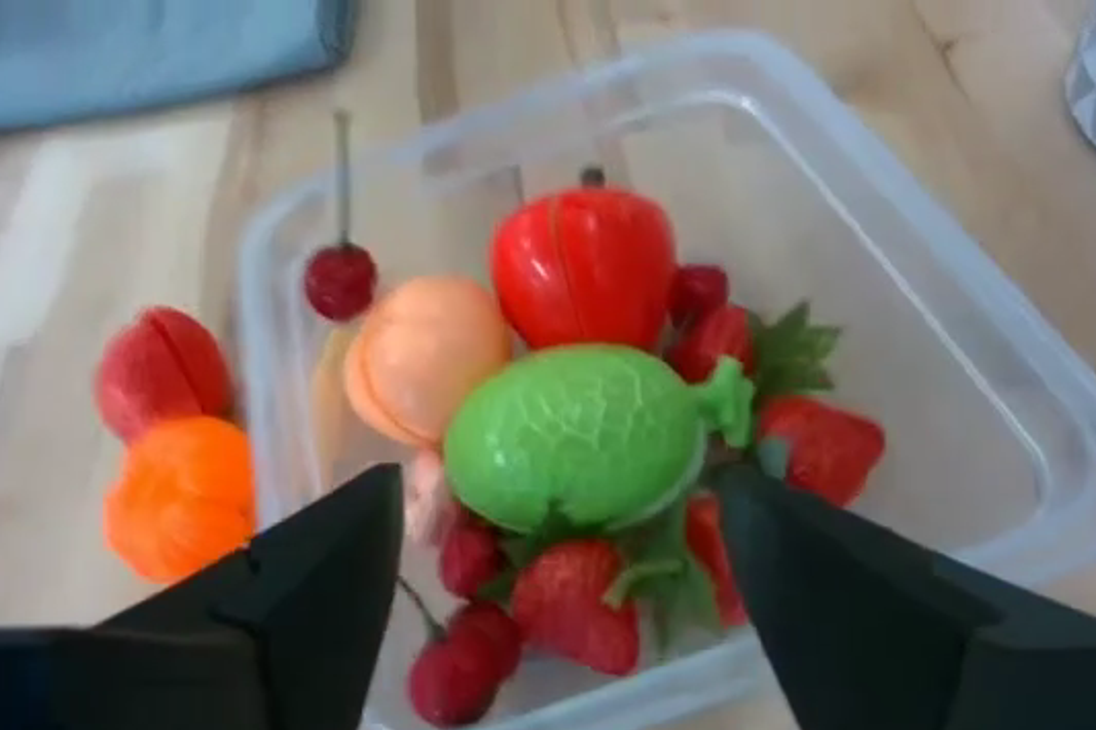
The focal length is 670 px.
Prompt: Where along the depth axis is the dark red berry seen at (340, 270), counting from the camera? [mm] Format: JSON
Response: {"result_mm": 200}

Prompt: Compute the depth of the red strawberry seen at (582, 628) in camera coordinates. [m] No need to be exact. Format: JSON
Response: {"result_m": 0.16}

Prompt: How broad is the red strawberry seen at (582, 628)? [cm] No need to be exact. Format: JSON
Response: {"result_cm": 3}

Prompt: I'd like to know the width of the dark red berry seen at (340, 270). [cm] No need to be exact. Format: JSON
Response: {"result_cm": 2}

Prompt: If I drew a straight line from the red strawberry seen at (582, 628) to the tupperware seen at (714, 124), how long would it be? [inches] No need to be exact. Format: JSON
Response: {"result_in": 8}

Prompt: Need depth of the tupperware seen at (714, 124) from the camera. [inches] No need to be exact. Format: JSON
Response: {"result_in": 11}

